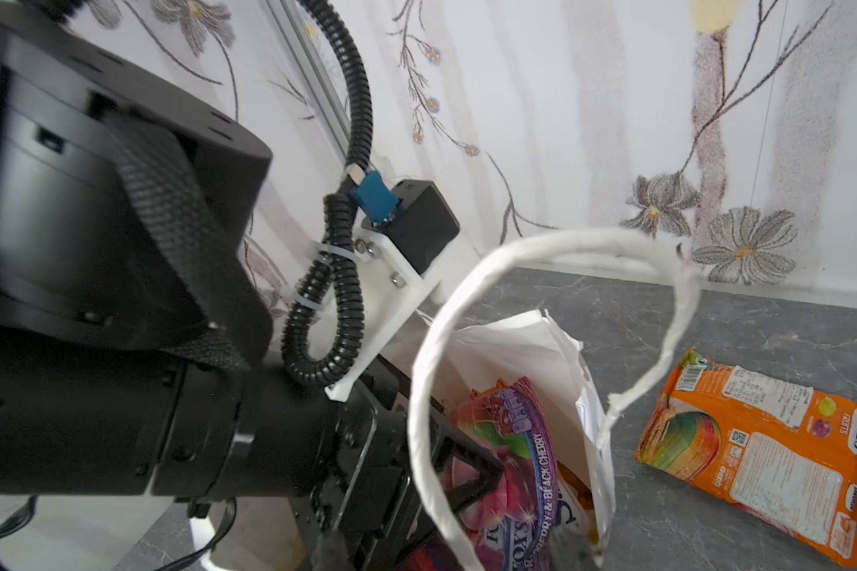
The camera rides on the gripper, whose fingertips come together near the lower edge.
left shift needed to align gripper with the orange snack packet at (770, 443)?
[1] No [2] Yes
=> 1
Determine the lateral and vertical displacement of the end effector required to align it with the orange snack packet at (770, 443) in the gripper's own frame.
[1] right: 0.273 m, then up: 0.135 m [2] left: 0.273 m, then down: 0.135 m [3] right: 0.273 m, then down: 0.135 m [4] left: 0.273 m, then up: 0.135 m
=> 3
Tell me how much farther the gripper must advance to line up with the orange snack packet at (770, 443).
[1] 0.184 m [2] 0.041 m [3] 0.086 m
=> 1
